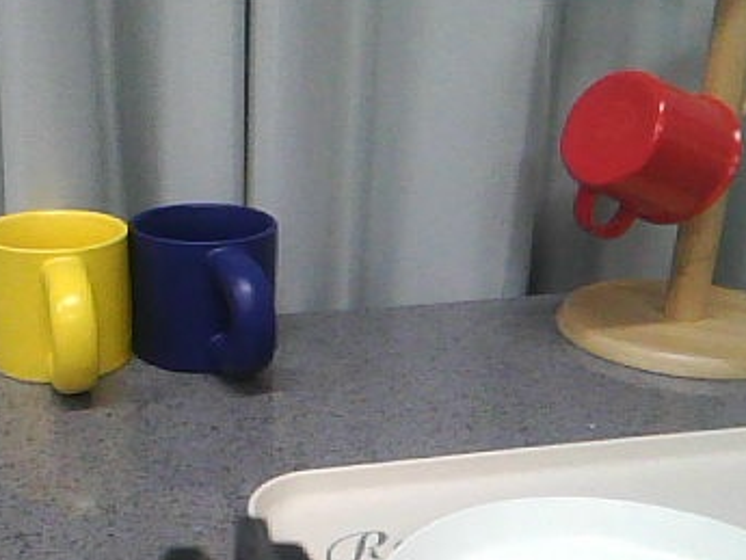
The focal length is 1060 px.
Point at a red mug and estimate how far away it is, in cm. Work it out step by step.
Location: (647, 148)
Edge pixels: (635, 69), (669, 223)
Size in pixels = √((669 - 635)² + (223 - 69)²) = 158 px
True size ≈ 8.8 cm
Depth = focal length × true size / size in pixels = 1060 × 8.8 / 158 = 59.0 cm
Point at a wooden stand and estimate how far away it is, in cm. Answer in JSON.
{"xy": [686, 325], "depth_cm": 66.0}
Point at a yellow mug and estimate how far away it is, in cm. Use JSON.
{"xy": [52, 295], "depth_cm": 56.6}
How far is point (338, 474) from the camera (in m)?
0.491
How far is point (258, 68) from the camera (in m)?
0.649
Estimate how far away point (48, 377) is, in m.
0.611
